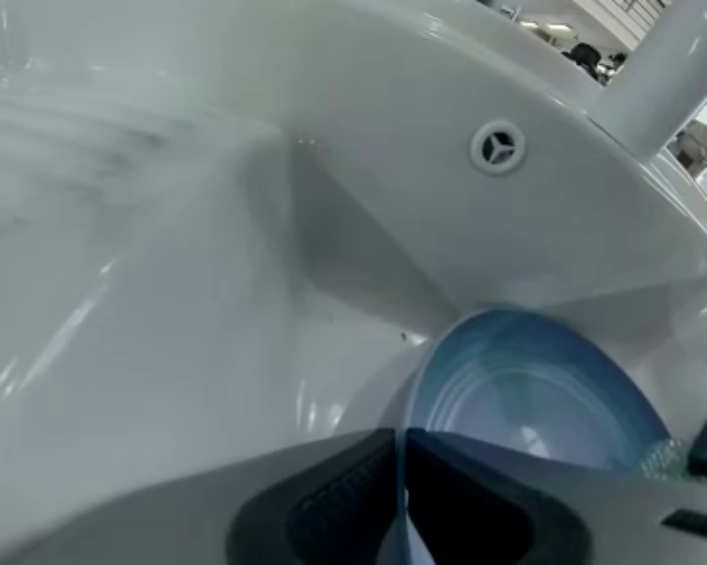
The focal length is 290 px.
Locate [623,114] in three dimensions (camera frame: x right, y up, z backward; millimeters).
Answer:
(158, 104, -116)

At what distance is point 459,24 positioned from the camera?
146 mm

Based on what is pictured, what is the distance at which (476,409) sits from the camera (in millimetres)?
150

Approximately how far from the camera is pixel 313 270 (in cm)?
17.1

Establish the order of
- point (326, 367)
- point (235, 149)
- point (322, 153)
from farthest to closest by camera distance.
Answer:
point (326, 367), point (322, 153), point (235, 149)

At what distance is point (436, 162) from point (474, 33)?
11.3 centimetres

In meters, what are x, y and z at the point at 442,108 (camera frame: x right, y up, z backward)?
(0.039, 0.081, -0.118)

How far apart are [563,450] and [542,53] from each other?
286mm

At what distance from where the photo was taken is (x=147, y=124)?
0.283ft

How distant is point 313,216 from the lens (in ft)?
0.502

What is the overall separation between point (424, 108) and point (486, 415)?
0.556 feet

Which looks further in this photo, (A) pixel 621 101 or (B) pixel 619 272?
(B) pixel 619 272

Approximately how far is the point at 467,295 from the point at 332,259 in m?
0.092

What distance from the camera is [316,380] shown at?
14.9 centimetres

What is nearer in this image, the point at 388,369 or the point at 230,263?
the point at 230,263

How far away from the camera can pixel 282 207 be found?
134 mm

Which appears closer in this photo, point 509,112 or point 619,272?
point 509,112

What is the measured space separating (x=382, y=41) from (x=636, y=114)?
0.503 feet

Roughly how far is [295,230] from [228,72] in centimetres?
8.3

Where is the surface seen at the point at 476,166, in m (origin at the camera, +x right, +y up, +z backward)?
(0.061, 0.059, -0.133)

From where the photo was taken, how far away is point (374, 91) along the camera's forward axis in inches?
4.58

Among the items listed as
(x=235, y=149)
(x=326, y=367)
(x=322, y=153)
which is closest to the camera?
(x=235, y=149)

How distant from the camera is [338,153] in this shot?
0.135m
